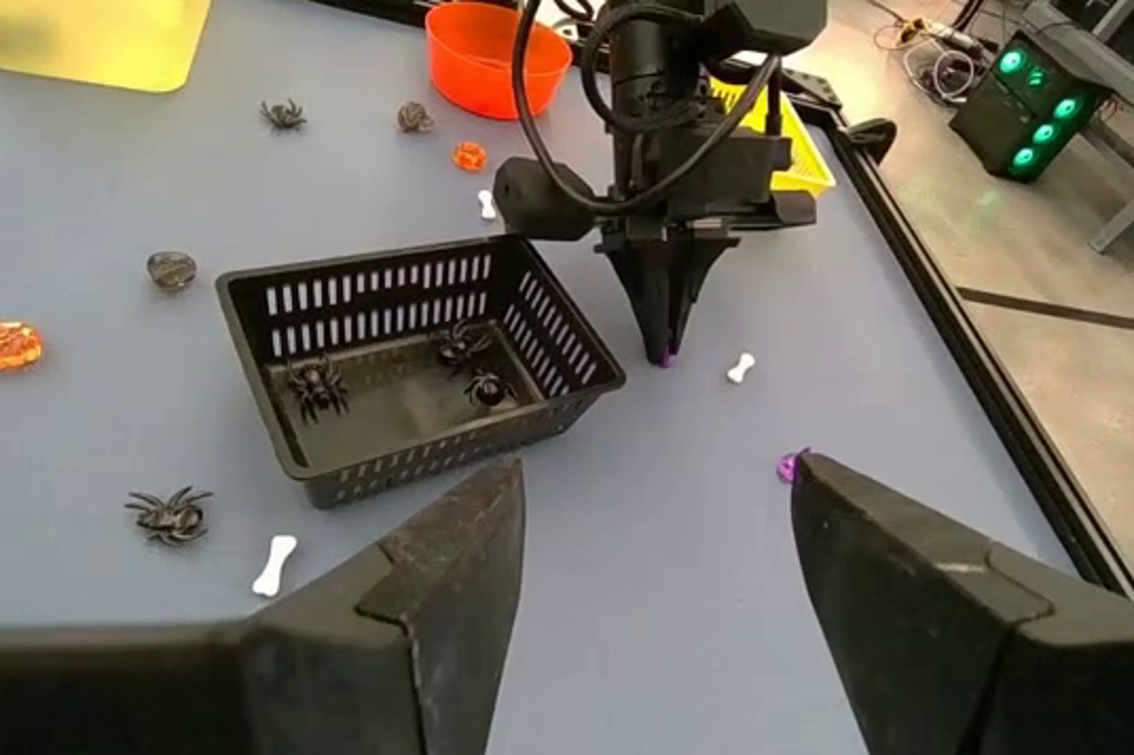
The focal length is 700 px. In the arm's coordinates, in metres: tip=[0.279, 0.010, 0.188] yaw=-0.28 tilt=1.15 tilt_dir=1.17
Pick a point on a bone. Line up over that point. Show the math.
Bone: at (284, 542)
Spot straight below the gripper: below the image
Gap right in the image ≈ -0.089 m
Gap up in the image ≈ 0.087 m
Image right, in the arm's axes = (cos(yaw), sin(yaw)) = (cos(-0.28), sin(-0.28)) = (0.961, -0.276)
Image up, in the arm's axes = (-sin(yaw), cos(yaw)) = (0.276, 0.961)
Move = gap right * image right + gap up * image up = -0.089 * (0.961, -0.276) + 0.087 * (0.276, 0.961) = (-0.062, 0.108) m
Target = tip + move = (0.279, 0.010) + (-0.062, 0.108) = (0.217, 0.118) m
Distance to move = sqrt((-0.062)^2 + 0.108^2) = 0.125 m
Already lined up (within 0.02 m)? 0.125 >= 0.02, so no
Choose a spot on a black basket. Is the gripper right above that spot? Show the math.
Black basket: at (364, 307)
Spot straight below the gripper: below the image
Gap right in the image ≈ -0.084 m
Gap up in the image ≈ 0.203 m
Image right, in the arm's axes = (cos(yaw), sin(yaw)) = (cos(-0.28), sin(-0.28)) = (0.961, -0.276)
Image up, in the arm's axes = (-sin(yaw), cos(yaw)) = (0.276, 0.961)
Move = gap right * image right + gap up * image up = -0.084 * (0.961, -0.276) + 0.203 * (0.276, 0.961) = (-0.025, 0.218) m
Target = tip + move = (0.279, 0.010) + (-0.025, 0.218) = (0.254, 0.228) m
Distance to move = sqrt((-0.025)^2 + 0.218^2) = 0.219 m
Lined up (within 0.02 m)? 0.219 >= 0.02, so no
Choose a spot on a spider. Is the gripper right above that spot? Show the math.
Spider: at (170, 519)
Spot straight below the gripper: below the image
Gap right in the image ≈ -0.134 m
Gap up in the image ≈ 0.089 m
Image right, in the arm's axes = (cos(yaw), sin(yaw)) = (cos(-0.28), sin(-0.28)) = (0.961, -0.276)
Image up, in the arm's axes = (-sin(yaw), cos(yaw)) = (0.276, 0.961)
Move = gap right * image right + gap up * image up = -0.134 * (0.961, -0.276) + 0.089 * (0.276, 0.961) = (-0.104, 0.123) m
Target = tip + move = (0.279, 0.010) + (-0.104, 0.123) = (0.175, 0.133) m
Distance to move = sqrt((-0.104)^2 + 0.123^2) = 0.161 m
Lined up (within 0.02 m)? 0.161 >= 0.02, so no
